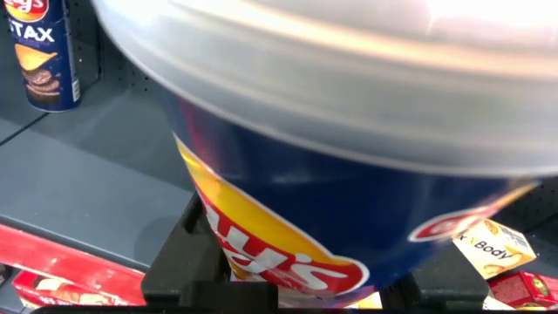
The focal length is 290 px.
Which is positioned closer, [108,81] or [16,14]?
[16,14]

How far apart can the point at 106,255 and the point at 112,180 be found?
100 millimetres

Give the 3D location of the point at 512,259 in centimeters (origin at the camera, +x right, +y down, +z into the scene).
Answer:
(31.4, 13.7, 37.4)

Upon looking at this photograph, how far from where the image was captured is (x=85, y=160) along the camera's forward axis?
366 mm

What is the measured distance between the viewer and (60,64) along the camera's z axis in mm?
354

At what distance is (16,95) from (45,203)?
0.192 m

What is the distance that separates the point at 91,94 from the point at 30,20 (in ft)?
0.464

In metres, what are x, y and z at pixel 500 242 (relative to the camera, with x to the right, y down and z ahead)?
(0.291, 0.111, 0.365)

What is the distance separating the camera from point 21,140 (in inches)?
13.81

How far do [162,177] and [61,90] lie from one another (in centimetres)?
17.5

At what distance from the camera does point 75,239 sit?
299 mm

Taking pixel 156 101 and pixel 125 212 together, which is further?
pixel 156 101

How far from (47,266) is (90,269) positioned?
0.158ft

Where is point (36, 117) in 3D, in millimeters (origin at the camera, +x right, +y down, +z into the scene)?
(-325, -53, 381)

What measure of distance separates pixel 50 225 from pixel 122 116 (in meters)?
0.195

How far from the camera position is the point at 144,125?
1.455 feet

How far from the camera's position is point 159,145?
1.408ft

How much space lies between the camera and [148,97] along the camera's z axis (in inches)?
18.77

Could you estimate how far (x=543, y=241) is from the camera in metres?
0.547

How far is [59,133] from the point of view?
37.8 cm

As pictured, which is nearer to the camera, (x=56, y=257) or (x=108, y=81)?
(x=56, y=257)
